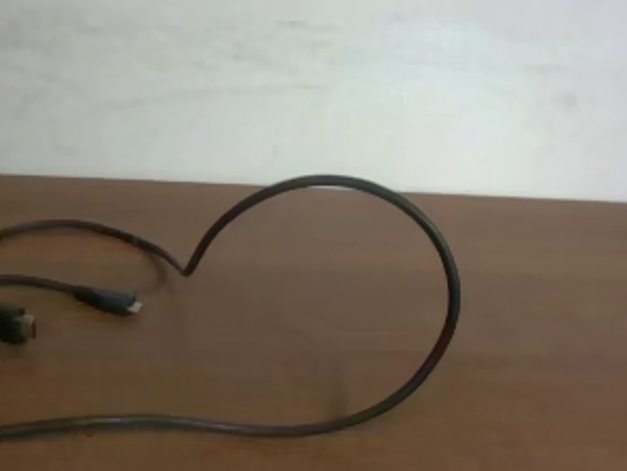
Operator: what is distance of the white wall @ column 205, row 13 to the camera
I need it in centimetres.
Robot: Roughly 56.7 centimetres.
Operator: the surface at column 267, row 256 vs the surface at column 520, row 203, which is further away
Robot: The more distant is the surface at column 520, row 203.
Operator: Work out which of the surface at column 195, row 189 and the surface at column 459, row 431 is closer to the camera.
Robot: The surface at column 459, row 431.
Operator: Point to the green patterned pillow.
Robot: I don't see a green patterned pillow.
